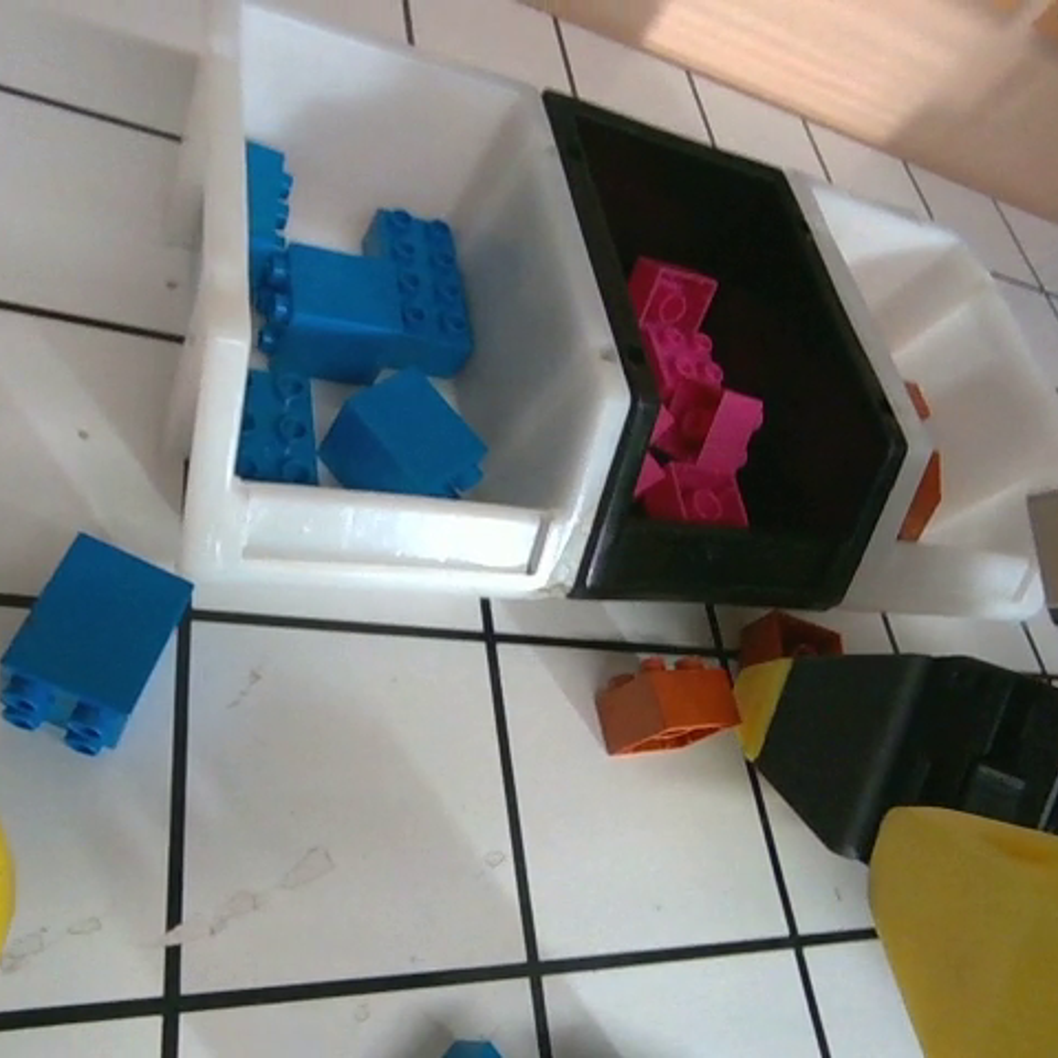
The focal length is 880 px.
1. From the camera's view, to catch the blue lego at [276, 430] before it topples sideways into the blue plastic brick at [84, 651], put the support on its right or left side?
left
2. To centre the blue lego at [276, 430] by extending the frame, which side should I extend, right or left?
left
3. Of the right or left border of the picture, which does the blue plastic brick at [84, 651] sit away from?
right
